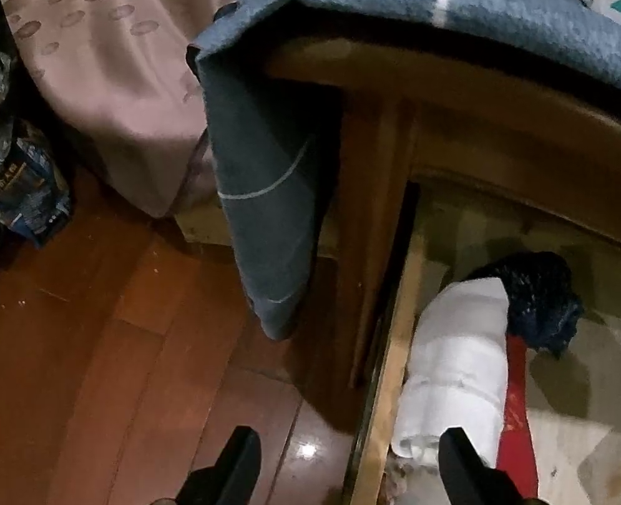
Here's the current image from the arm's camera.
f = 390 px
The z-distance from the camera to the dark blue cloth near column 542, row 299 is 22.4 centimetres.
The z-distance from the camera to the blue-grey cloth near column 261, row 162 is 13.7 centimetres.
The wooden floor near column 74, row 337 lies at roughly 55.8 centimetres from the camera.
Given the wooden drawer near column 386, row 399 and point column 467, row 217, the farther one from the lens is point column 467, row 217.
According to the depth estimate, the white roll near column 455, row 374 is 14.6 centimetres from the camera.
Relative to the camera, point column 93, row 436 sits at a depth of 46.9 centimetres.
